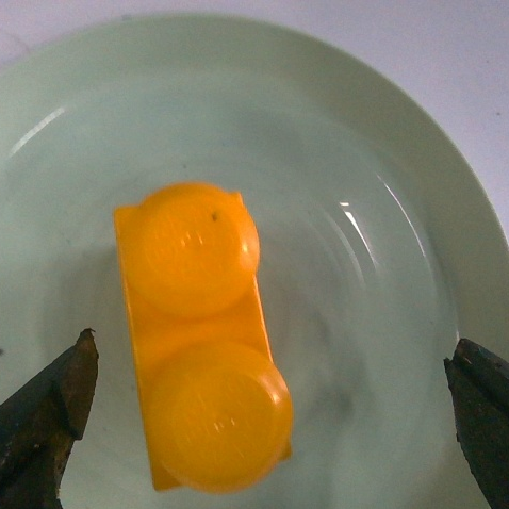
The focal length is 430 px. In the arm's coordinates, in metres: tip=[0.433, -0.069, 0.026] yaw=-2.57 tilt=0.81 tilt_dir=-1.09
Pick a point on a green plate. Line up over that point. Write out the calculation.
Green plate: pixel (415, 212)
Where the gripper would land: (269, 361)
Error right in the picture ≈ 0.055 m
Error up in the picture ≈ 0.047 m
Picture right, in the arm's axes = (cos(yaw), sin(yaw)) = (cos(-2.57), sin(-2.57)) = (-0.841, -0.541)
Picture up, in the arm's axes = (-sin(yaw), cos(yaw)) = (0.541, -0.841)
Move = error right * picture right + error up * picture up = 0.055 * (-0.841, -0.541) + 0.047 * (0.541, -0.841) = (-0.021, -0.069) m
New position = tip + move = (0.433, -0.069) + (-0.021, -0.069) = (0.412, -0.138) m
Length of the move = sqrt((-0.021)^2 + (-0.069)^2) = 0.072 m
Already lined up (within 0.02 m)? 0.072 >= 0.02, so no
